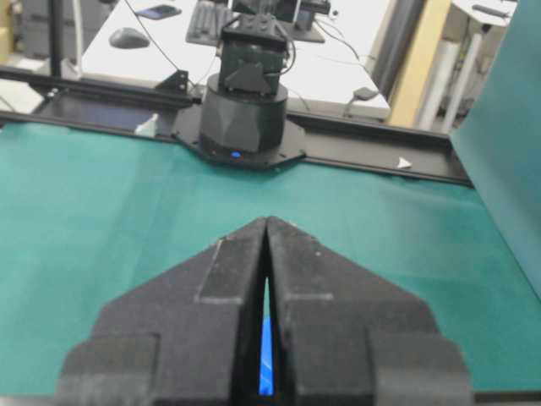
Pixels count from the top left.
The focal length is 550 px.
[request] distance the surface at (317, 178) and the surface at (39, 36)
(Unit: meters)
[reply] 2.423 m
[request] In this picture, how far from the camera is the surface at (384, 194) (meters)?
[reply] 0.779 m
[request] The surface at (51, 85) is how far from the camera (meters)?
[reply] 0.906 m
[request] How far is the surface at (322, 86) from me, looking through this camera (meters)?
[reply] 1.159 m
